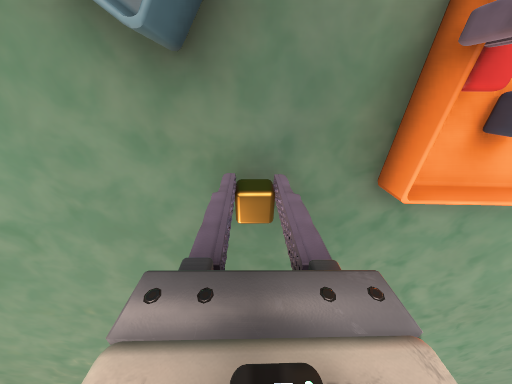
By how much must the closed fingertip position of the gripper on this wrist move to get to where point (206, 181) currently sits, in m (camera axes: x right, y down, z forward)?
(-0.052, -0.002, 0.027)

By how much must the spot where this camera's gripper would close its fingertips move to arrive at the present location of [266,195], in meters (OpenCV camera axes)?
(0.010, 0.012, -0.019)

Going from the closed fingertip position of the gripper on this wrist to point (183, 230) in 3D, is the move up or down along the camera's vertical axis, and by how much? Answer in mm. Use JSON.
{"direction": "down", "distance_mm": 58}

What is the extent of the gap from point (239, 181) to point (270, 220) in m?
0.045

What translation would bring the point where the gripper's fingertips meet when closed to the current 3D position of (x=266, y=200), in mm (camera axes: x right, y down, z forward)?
(10, 17, -17)

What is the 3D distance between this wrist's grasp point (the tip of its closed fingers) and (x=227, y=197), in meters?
0.049

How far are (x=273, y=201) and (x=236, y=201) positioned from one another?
31mm

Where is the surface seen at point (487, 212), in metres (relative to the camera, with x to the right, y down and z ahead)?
(0.295, 0.026, 0.229)

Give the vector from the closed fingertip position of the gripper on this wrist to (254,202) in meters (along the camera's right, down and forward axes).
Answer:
(0.000, 0.018, -0.016)

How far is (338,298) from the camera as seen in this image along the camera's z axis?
2.12 inches

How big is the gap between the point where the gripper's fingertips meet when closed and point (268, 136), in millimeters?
47

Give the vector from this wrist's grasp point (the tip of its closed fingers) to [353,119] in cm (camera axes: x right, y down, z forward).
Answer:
(9.3, -5.9, 0.1)

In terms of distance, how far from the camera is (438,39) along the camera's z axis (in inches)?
5.39

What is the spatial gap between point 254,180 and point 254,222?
3.9 cm

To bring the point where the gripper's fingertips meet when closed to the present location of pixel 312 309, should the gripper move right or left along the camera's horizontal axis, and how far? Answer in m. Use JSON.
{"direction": "right", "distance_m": 0.017}

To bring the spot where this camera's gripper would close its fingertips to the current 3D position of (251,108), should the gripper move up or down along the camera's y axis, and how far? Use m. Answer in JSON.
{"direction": "up", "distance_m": 0.066}

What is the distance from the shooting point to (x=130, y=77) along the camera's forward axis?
148 millimetres

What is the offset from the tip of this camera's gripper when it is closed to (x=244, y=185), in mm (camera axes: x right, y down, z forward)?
(-9, 4, -10)

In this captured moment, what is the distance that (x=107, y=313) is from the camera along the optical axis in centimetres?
30.7

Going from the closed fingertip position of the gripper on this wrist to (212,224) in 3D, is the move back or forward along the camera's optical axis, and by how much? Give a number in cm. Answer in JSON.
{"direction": "back", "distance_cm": 7.1}
